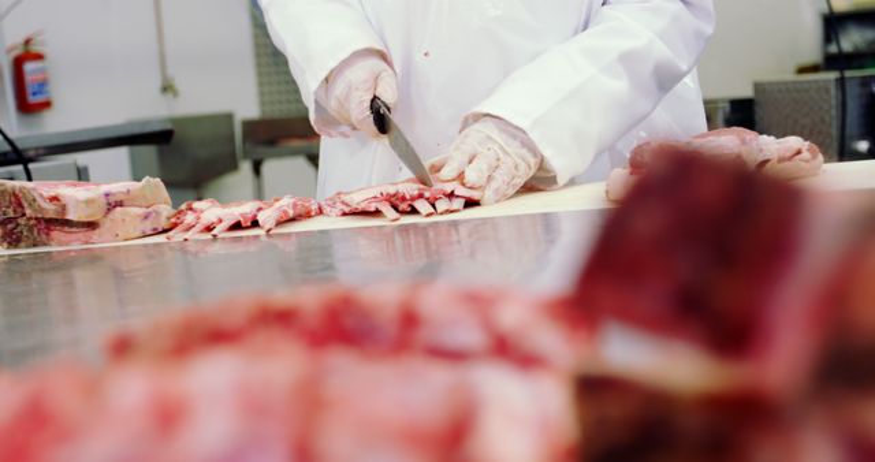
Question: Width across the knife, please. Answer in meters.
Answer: 0.03

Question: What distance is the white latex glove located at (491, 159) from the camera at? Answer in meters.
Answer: 1.95

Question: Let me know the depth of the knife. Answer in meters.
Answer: 2.07

